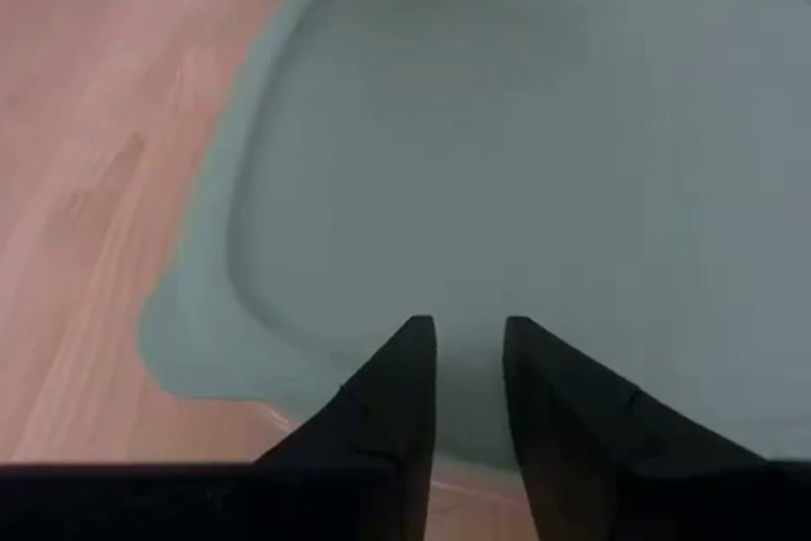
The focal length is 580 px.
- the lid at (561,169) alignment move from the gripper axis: right by 2.3 centimeters, up by 2.5 centimeters
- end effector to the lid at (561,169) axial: 3.9 centimeters
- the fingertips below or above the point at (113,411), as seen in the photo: above
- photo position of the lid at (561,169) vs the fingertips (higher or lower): higher
